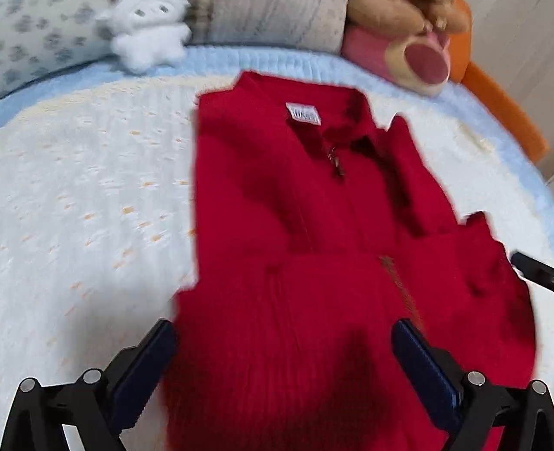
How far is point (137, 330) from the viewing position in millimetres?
142

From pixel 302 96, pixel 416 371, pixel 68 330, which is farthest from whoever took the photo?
pixel 302 96

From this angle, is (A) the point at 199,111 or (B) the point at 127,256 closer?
(B) the point at 127,256

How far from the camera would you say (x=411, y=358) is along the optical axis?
0.085m

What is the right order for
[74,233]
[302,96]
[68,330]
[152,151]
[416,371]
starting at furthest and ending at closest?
[302,96] → [152,151] → [74,233] → [68,330] → [416,371]

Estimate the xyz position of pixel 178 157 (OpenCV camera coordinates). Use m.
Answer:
(-0.091, -0.064, 0.229)

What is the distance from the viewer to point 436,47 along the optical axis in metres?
0.420

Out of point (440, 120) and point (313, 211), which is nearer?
point (313, 211)

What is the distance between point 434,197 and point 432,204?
13mm

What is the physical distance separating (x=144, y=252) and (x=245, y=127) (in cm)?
12.6

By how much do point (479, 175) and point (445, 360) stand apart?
44.5cm

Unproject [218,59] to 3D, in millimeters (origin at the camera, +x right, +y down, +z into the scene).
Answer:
(-94, -265, 356)

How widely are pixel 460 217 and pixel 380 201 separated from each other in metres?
0.144

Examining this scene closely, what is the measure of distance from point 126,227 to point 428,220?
26.2 cm

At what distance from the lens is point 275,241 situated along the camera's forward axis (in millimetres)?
182

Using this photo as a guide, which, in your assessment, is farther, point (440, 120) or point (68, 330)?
point (440, 120)

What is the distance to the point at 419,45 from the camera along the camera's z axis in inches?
16.27

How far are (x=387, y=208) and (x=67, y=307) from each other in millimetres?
282

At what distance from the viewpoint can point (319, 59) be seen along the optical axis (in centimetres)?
44.8

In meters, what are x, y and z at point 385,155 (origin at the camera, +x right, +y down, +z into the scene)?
(0.119, -0.079, 0.269)

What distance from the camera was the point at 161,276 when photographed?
0.166 metres

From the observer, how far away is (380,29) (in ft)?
1.321

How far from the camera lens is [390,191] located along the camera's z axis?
0.819 feet
